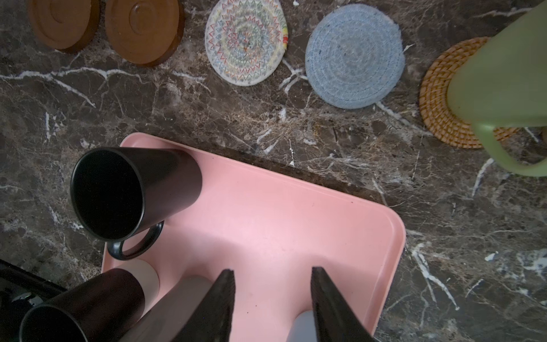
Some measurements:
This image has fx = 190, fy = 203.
Input: After a horizontal flip of the picture, would the light green handled ceramic mug sit further to the left or right than the brown wooden disc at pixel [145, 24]?
Output: Left.
Input: Turn the image a quarter turn anticlockwise: which of the light green handled ceramic mug or the brown wooden disc is then nearer the right-hand edge?
Output: The light green handled ceramic mug.
Input: With 12 o'clock as straight ahead, which is closer to the direction of the round tan rattan coaster at pixel [445, 125] for a viewer at the camera looking where it looks: 3 o'clock or 9 o'clock?
Output: 3 o'clock.
Input: To wedge a folded napkin into the gap between the light green handled ceramic mug and the brown wooden disc, which side of the light green handled ceramic mug should it go against, from the camera's view: left or right?
Output: Left.
Input: If an editor dragged the two together until they overlapped, respecting occlusion by depth, which of the brown wooden disc or the light green handled ceramic mug would get covered?
Output: The brown wooden disc.
